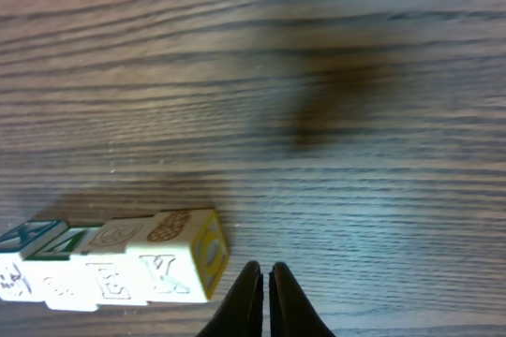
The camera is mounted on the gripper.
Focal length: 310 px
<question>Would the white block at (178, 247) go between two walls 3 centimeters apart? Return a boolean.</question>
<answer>false</answer>
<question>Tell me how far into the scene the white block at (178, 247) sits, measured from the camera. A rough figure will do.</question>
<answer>~12 centimeters</answer>
